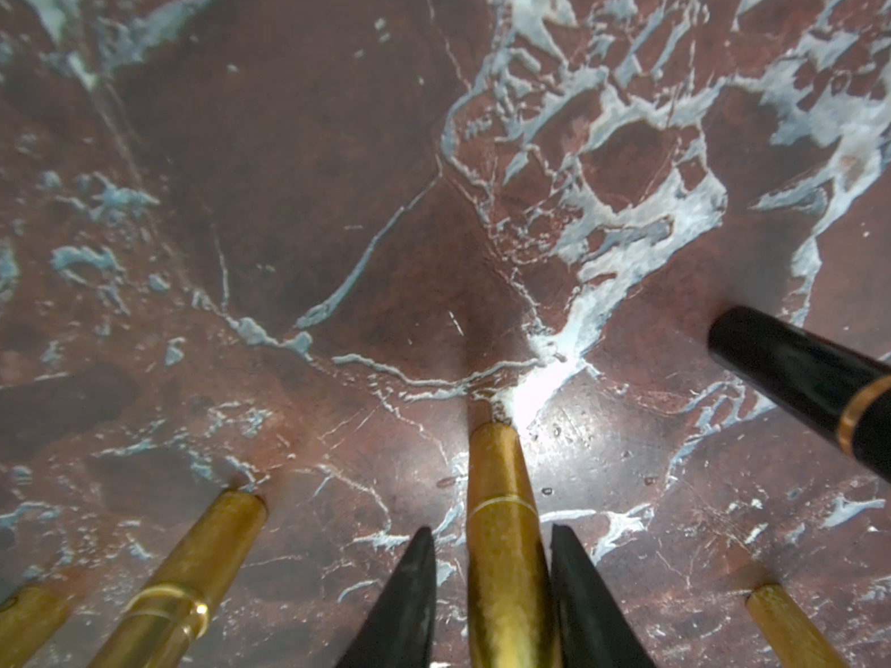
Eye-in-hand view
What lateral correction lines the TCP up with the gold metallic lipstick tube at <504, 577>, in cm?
0.2 centimeters to the right
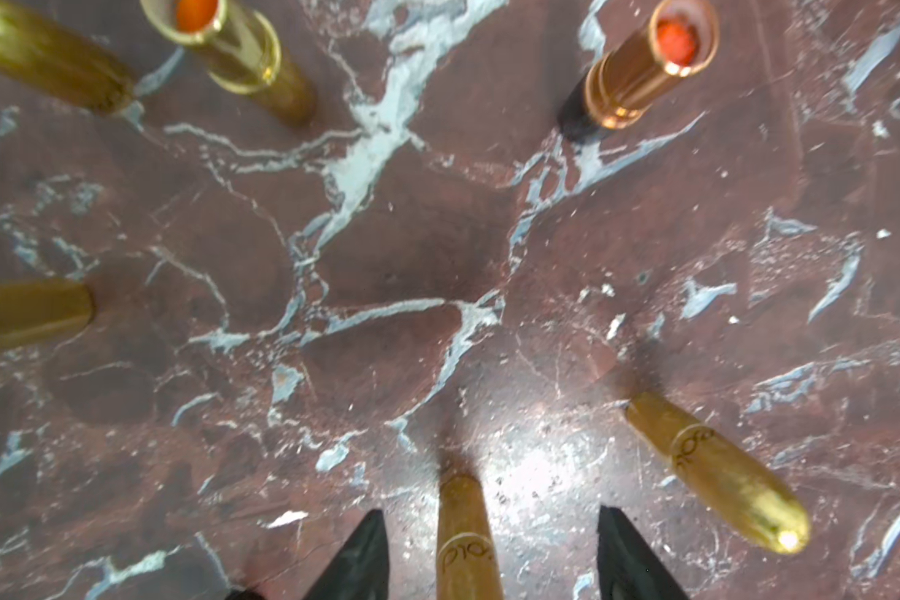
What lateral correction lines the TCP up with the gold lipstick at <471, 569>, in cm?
0.6 centimeters to the left
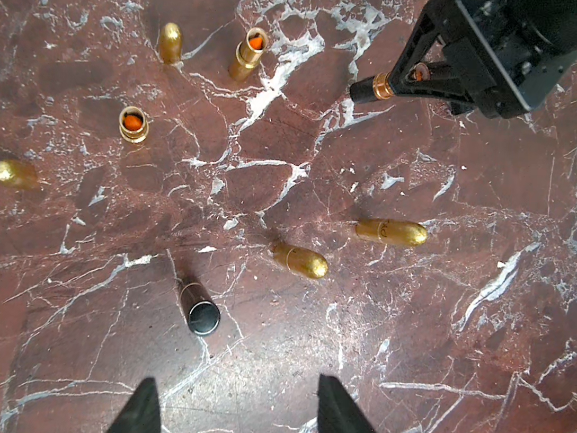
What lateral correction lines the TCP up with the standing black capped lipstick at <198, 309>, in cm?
2.3 centimeters to the left
